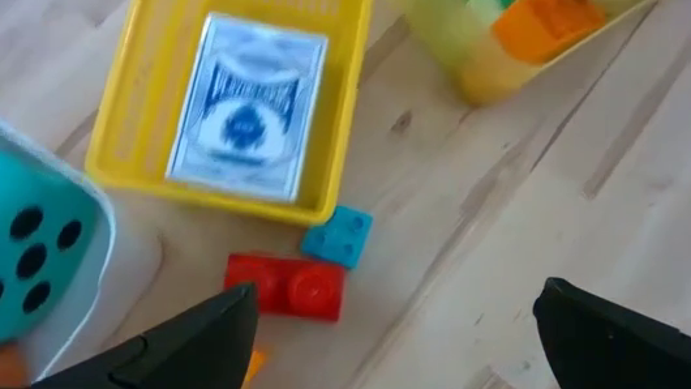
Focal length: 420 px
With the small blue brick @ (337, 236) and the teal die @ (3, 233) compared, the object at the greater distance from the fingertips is the teal die.
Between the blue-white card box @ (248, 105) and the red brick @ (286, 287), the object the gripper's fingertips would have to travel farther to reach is the blue-white card box.
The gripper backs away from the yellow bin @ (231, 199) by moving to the right.
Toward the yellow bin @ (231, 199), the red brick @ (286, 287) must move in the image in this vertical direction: up.
